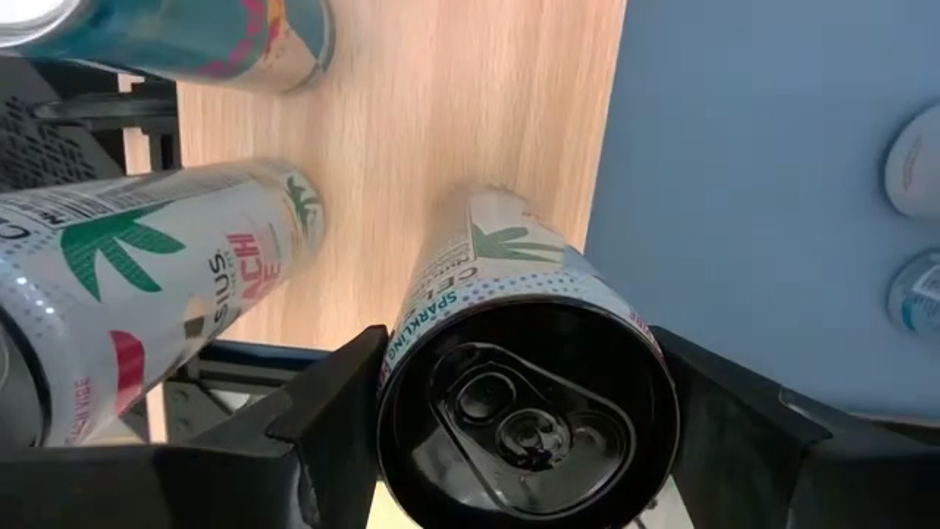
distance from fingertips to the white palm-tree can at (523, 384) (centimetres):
2.6
